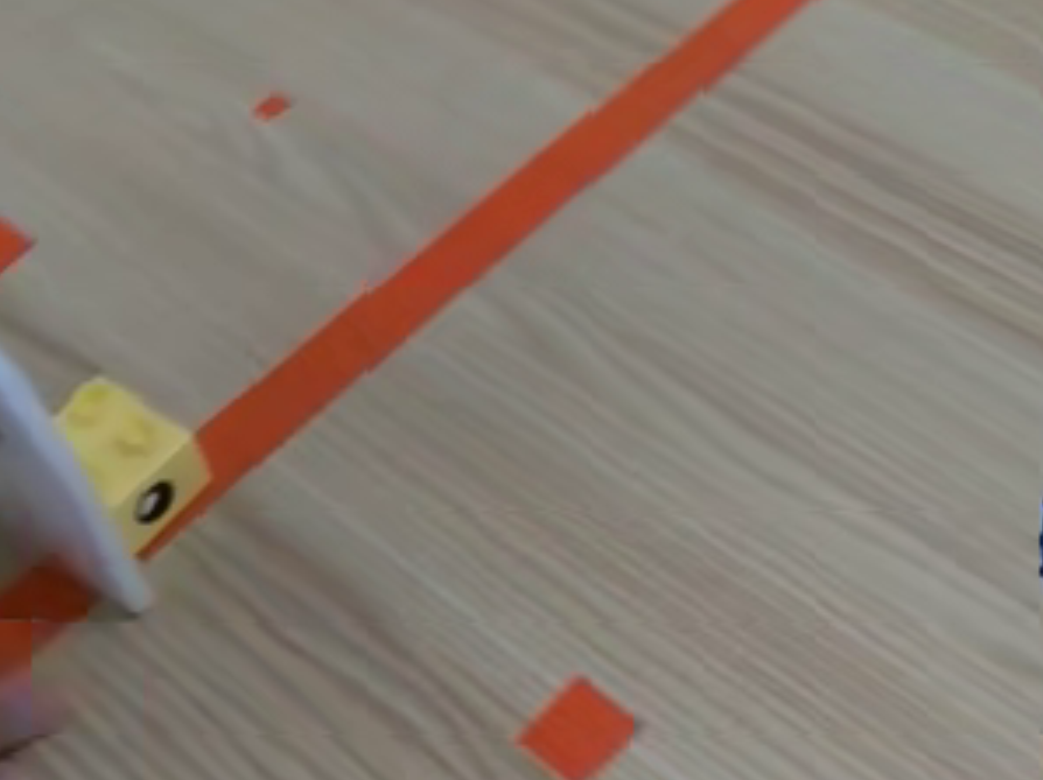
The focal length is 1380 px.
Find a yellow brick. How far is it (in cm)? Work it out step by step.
Location: (145, 463)
Edges: (94, 378), (172, 514)
Size in pixels = sqrt((172 - 94)**2 + (514 - 378)**2) = 157 px
Physical size ~ 3.8 cm
Depth = focal length * physical size / size in pixels = 1380 * 3.8 / 157 = 33.4 cm
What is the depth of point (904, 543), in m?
0.32
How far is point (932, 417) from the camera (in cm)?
33.9
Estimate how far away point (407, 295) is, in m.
0.36
